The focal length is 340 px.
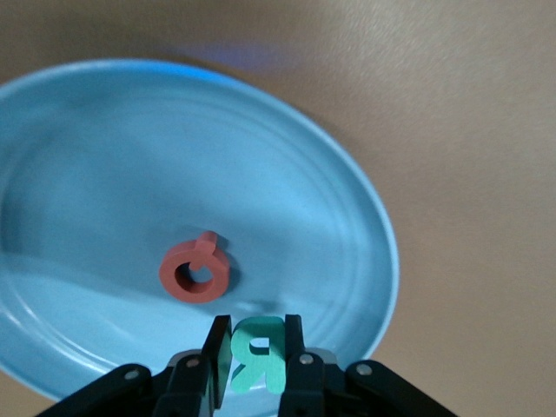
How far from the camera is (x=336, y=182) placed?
0.136 meters

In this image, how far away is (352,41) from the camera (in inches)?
4.77

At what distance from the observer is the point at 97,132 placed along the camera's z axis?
0.128 meters

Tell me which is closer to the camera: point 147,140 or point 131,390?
point 131,390

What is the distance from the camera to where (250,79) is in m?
0.126

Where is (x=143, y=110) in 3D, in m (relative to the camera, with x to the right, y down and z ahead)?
(-0.050, -0.037, 0.124)

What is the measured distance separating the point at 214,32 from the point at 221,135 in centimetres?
3.6

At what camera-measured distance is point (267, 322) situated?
14.5 cm

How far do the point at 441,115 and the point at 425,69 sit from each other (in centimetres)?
2.0

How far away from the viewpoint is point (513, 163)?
0.476ft

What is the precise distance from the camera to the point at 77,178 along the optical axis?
0.138m

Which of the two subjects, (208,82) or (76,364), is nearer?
(208,82)

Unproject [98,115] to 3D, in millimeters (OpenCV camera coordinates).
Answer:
(-67, -35, 124)

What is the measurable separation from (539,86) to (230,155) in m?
0.124

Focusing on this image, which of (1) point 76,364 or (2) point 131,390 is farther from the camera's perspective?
(1) point 76,364

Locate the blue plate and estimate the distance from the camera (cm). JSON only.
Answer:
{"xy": [347, 226], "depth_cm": 14.9}

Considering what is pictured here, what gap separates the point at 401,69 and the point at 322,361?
110 millimetres

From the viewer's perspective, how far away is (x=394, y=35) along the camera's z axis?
0.121m
